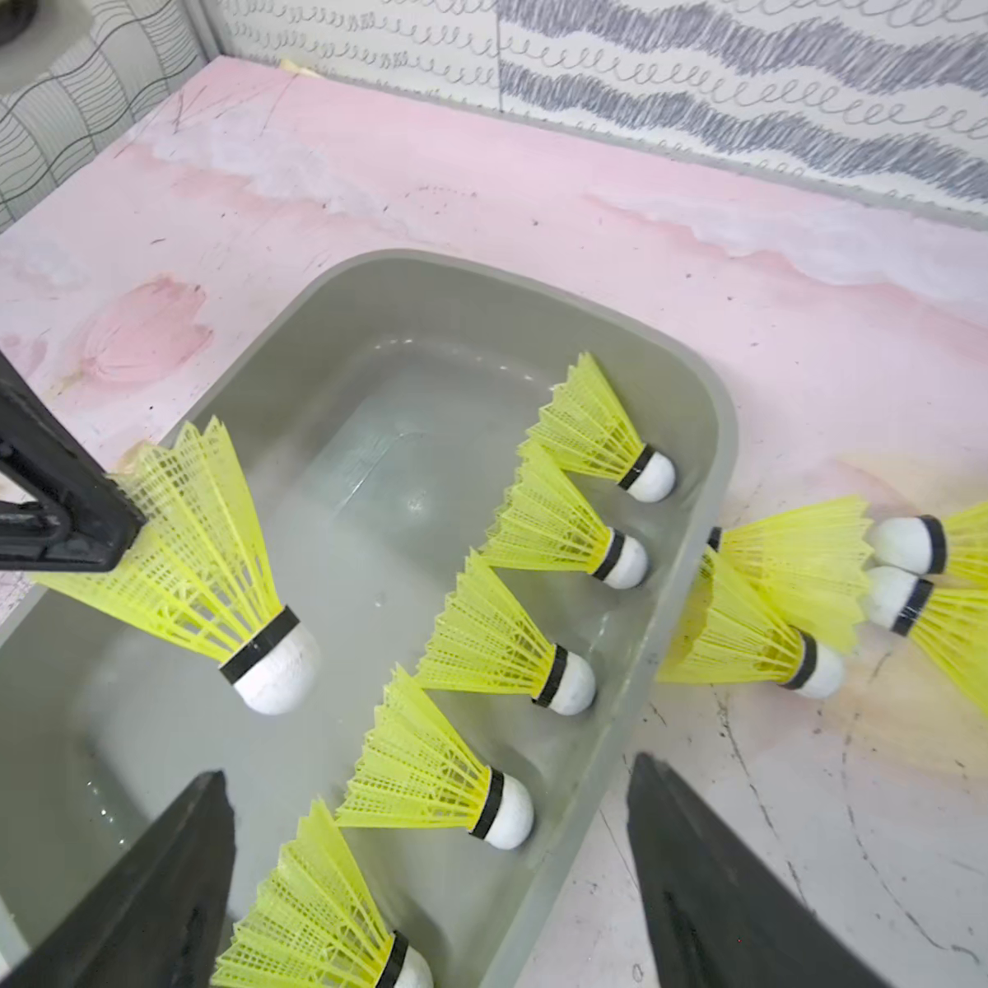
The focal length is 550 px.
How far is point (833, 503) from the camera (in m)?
0.24
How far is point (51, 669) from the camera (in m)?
0.28
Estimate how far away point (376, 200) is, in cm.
47.1
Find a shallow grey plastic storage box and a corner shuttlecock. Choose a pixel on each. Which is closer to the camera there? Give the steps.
Shallow grey plastic storage box: pixel (381, 399), depth ~ 36.5 cm
Corner shuttlecock: pixel (491, 653), depth ~ 23.9 cm
Depths: 23.9 < 36.5
Closer: corner shuttlecock
